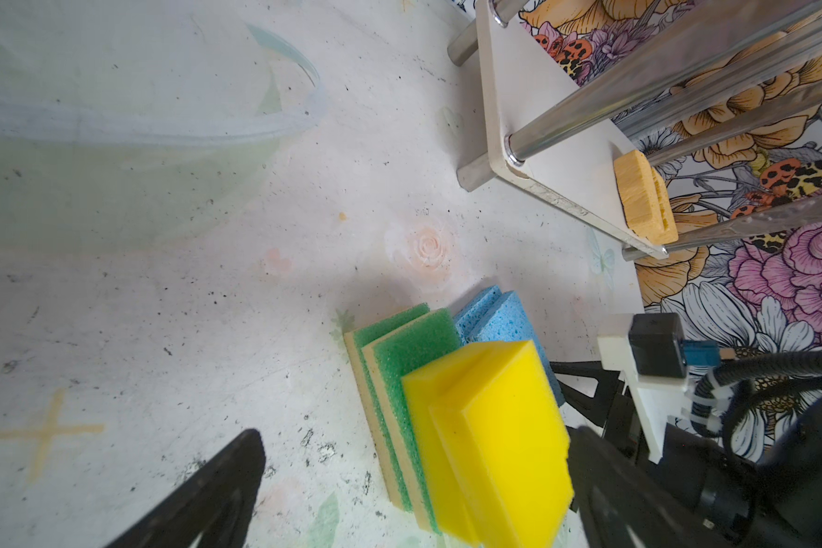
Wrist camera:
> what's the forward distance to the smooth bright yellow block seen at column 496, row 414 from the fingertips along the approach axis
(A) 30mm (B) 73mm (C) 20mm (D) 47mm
D
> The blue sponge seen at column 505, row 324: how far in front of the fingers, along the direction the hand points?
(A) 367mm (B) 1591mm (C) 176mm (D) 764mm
C
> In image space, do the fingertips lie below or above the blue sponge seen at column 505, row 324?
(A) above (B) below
B
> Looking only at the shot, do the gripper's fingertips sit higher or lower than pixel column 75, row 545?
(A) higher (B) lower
A
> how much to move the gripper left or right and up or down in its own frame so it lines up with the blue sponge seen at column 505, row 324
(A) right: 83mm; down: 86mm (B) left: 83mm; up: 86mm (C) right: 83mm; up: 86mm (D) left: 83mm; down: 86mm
A
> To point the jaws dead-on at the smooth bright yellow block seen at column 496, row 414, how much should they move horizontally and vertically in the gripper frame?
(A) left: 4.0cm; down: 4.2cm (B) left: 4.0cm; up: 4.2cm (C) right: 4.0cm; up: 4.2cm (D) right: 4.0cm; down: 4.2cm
D
